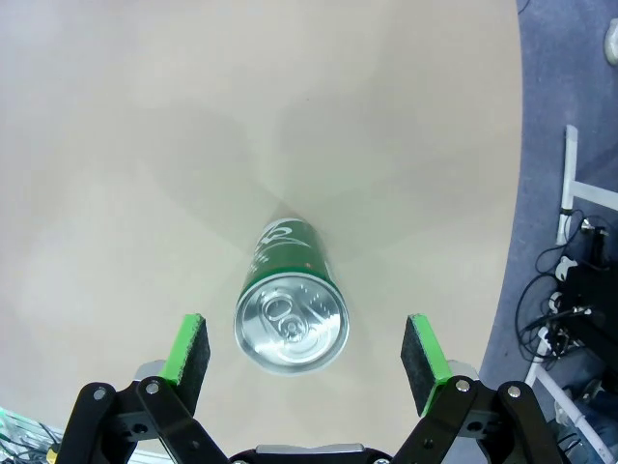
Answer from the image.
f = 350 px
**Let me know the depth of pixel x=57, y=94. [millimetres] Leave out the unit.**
241

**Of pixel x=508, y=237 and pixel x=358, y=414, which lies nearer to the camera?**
pixel x=508, y=237

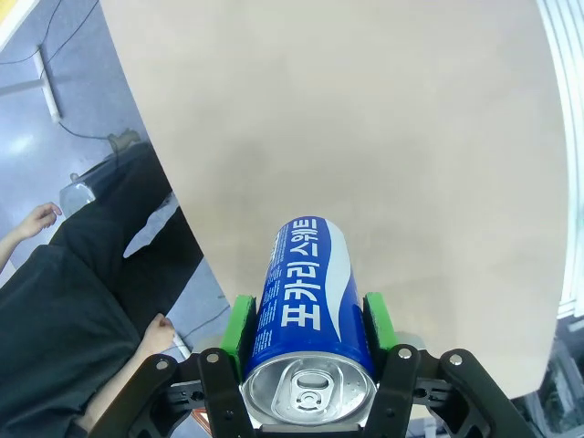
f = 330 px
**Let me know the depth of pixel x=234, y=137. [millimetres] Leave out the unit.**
444

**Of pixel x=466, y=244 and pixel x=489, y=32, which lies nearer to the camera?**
pixel x=489, y=32

